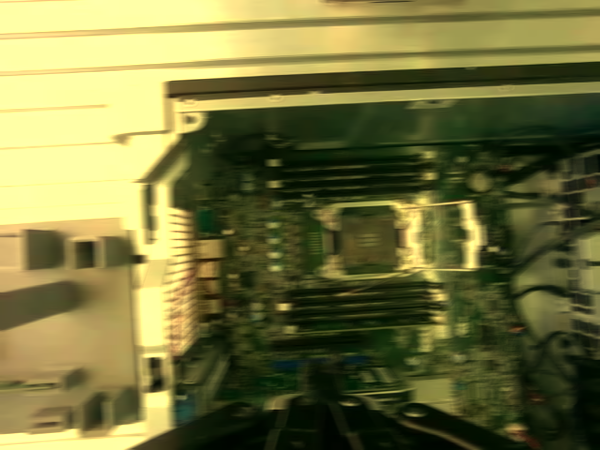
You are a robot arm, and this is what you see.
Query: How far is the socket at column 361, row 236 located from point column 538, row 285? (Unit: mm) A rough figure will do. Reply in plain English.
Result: ~193mm
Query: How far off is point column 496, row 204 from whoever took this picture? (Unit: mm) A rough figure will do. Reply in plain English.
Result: Approximately 369mm.
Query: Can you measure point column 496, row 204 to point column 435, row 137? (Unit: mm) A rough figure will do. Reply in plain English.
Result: That's roughly 95mm.
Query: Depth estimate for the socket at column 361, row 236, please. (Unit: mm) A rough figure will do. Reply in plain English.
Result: Its depth is about 362mm.
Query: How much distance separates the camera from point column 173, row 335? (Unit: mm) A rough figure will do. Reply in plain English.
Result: Approximately 228mm.
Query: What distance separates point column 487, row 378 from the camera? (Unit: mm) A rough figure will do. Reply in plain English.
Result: Roughly 363mm from the viewpoint.
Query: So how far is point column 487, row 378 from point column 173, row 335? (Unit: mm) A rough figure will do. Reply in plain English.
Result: They're about 307mm apart.
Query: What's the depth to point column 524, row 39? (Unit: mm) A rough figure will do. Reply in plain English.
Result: Depth: 391mm.
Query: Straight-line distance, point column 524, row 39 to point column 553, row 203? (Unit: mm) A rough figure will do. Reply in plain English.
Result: Somewhere around 176mm.
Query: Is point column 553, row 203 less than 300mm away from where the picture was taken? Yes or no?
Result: No.
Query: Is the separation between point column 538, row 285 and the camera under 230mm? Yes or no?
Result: No.
